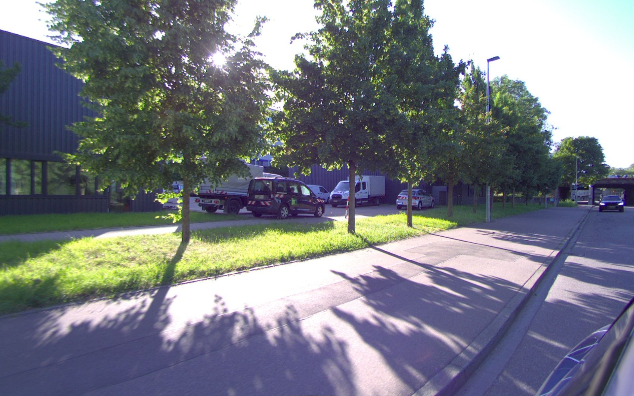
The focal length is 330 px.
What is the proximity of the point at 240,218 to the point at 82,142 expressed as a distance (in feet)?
25.8

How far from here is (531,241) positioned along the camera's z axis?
10.3 meters

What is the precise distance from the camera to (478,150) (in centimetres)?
1415

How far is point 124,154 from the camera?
20.4ft

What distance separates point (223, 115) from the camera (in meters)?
6.24

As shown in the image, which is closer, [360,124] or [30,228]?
[360,124]

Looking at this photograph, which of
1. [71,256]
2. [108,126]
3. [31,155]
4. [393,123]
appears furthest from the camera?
[31,155]

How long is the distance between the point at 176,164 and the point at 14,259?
3094mm

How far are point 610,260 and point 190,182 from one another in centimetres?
991

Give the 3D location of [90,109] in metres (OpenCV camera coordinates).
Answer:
(-3.86, -1.42, 5.71)

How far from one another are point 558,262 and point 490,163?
28.5 ft

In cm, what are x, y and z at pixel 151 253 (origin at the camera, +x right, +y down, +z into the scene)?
(-324, 115, 658)

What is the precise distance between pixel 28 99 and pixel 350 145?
15.3 metres

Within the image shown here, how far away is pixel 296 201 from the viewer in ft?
49.5

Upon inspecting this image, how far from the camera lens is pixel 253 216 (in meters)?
15.2

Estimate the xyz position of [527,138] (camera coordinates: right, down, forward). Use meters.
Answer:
(14.41, -3.60, 21.99)

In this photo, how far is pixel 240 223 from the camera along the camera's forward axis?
1230cm

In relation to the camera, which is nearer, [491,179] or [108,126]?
[108,126]

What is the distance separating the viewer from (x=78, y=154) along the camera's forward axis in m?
6.63

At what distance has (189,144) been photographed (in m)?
6.36

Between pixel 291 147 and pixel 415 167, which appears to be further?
pixel 415 167

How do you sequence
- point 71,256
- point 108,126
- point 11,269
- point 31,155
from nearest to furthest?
point 11,269
point 71,256
point 108,126
point 31,155

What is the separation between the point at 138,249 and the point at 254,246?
2449 mm
